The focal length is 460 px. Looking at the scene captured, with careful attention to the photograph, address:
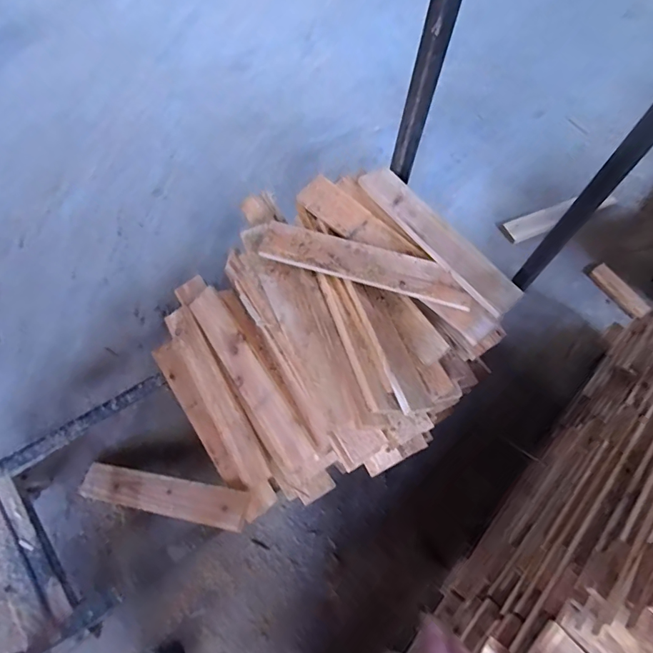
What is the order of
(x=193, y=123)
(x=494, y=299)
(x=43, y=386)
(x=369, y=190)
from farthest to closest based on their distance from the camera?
(x=193, y=123) > (x=43, y=386) > (x=369, y=190) > (x=494, y=299)

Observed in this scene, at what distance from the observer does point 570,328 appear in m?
1.46

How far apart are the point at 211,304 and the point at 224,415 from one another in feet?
0.89

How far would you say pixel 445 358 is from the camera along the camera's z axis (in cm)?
98.8

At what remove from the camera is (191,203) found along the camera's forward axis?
1632mm

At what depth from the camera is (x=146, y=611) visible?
1066 mm

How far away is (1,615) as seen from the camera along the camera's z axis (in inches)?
42.17

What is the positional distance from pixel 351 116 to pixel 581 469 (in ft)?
5.12

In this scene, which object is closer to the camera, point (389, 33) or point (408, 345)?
point (408, 345)

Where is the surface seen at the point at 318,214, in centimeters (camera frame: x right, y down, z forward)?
(-1.7, -25.2, 105.4)

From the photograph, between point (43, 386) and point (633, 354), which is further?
point (43, 386)

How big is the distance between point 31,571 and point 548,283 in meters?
1.68

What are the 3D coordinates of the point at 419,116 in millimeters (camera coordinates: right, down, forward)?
(200, -446, 991)

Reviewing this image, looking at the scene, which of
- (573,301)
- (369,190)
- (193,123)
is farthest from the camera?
(193,123)

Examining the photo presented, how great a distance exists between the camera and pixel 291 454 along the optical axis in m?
1.03

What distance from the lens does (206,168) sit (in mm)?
1686

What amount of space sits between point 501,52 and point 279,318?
1897mm

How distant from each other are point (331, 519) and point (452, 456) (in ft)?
1.54

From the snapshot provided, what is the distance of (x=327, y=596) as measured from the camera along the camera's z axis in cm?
110.3

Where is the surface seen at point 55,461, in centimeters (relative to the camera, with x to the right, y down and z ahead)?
(-73.6, 36.8, 126.7)

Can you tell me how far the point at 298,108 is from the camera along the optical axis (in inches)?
74.03

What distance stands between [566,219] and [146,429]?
3.824 ft

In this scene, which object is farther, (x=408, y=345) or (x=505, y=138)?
(x=505, y=138)
